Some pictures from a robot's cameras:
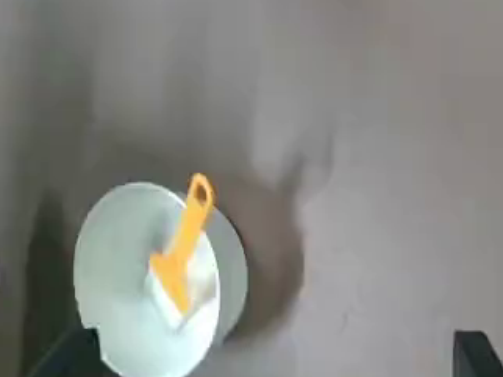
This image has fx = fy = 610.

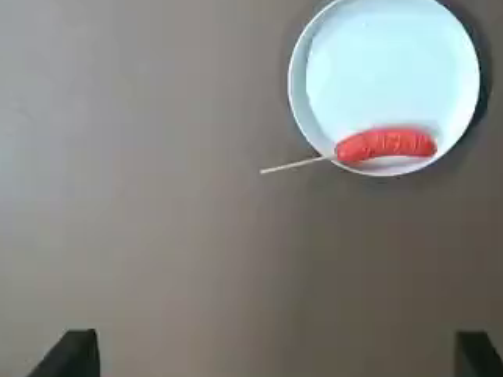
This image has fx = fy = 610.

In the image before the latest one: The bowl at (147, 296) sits 16.8 inches from the camera.
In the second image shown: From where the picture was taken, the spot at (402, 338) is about 25.9 inches away.
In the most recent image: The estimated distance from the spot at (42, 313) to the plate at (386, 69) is 18.3 inches.
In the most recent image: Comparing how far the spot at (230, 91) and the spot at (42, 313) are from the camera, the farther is the spot at (42, 313).
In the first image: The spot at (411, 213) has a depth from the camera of 12.7 inches.
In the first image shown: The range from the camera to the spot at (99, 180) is 18.2 inches.
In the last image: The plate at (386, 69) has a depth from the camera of 22.5 inches.
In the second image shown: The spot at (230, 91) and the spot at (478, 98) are 9.7 inches apart.
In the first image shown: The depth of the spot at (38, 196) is 19.8 inches.
